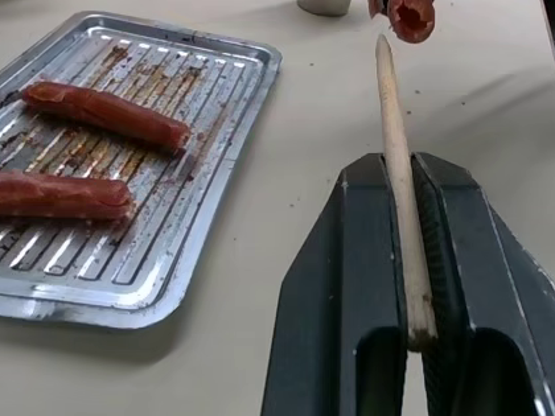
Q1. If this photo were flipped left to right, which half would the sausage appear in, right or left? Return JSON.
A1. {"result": "right"}

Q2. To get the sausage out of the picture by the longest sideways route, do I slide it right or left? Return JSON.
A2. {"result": "right"}

